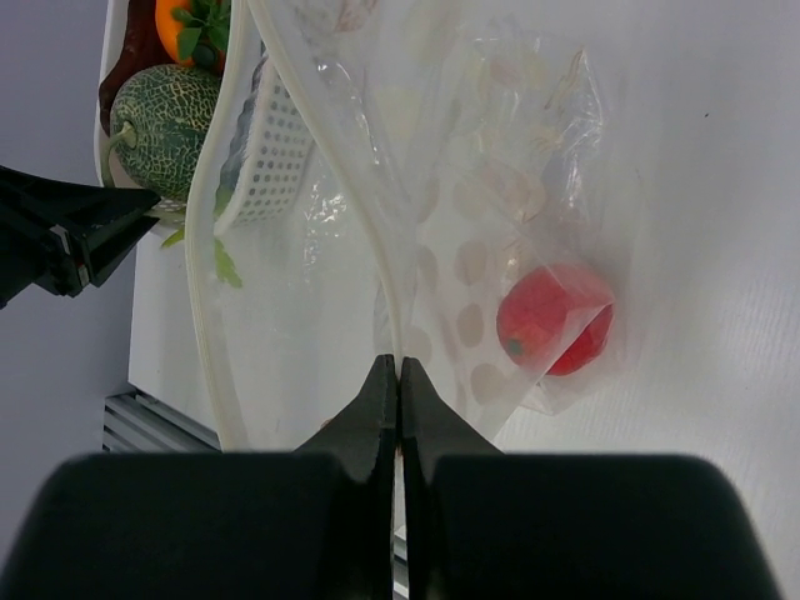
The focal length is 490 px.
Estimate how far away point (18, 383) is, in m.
0.59
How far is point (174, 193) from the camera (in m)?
0.42
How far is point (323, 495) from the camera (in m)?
0.03
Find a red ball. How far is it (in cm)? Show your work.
Position in the image: (548, 303)
Edges: (502, 300), (608, 332)
Apparent size = sqrt((608 - 502)^2 + (332 - 300)^2) = 111 px
True size ≈ 7.2 cm
Distance from the camera = focal length * true size / apparent size = 490 * 7.2 / 111 = 31.8 cm
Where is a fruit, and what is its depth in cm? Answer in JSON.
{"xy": [163, 111], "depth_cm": 39.1}
